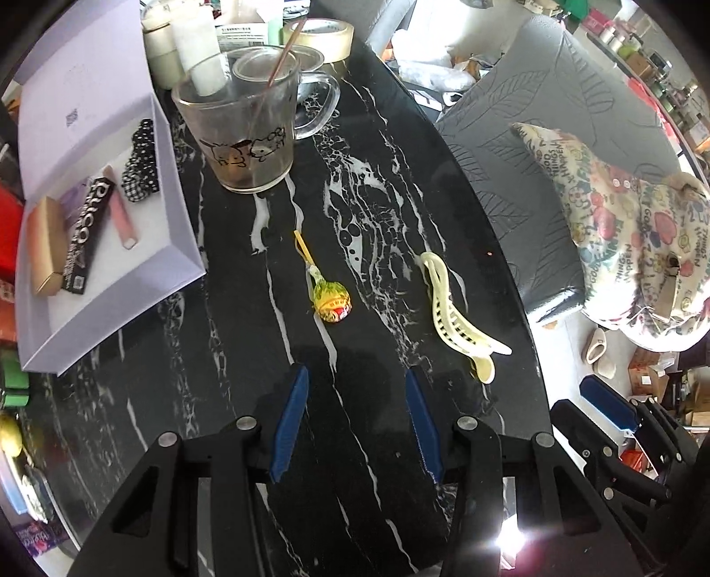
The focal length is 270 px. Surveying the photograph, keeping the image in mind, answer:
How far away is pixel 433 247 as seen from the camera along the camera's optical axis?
22.6 centimetres

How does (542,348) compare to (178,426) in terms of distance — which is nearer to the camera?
(178,426)

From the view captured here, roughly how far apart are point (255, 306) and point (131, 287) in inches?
3.88

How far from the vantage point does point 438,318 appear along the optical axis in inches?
8.09

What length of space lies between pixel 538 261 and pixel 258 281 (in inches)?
14.37

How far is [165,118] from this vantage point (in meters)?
0.208

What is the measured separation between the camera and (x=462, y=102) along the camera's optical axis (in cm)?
36.1

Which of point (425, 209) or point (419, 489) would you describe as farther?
point (425, 209)

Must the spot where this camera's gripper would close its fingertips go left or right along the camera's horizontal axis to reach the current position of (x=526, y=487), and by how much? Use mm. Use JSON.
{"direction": "right", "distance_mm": 50}

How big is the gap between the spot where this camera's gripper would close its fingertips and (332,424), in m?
0.079

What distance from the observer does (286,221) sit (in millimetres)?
214

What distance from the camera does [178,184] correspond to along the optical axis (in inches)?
7.89

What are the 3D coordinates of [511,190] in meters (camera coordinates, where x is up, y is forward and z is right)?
(0.167, 0.337, 0.238)

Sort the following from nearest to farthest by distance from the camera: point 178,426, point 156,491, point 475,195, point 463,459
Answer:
point 156,491
point 463,459
point 178,426
point 475,195

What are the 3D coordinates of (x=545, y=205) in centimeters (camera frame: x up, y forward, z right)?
(13.5, 30.0, 27.1)

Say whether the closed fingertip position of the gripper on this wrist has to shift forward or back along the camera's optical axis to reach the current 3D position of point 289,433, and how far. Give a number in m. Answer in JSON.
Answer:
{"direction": "back", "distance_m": 0.051}

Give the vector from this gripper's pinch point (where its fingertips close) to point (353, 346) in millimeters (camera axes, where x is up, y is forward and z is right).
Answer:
(1, 68, 0)

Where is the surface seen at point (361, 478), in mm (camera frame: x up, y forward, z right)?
(-137, 177, 6)

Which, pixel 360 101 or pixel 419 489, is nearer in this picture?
pixel 419 489

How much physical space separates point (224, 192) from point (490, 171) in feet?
1.244

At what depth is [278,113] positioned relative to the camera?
13.9 centimetres

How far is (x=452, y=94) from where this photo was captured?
47.44 inches

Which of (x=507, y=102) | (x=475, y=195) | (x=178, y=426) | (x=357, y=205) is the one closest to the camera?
(x=178, y=426)

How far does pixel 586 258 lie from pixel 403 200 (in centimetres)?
21.7

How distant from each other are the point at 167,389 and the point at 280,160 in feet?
0.668

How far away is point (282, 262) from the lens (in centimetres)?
20.6

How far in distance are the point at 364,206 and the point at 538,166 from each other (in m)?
0.287
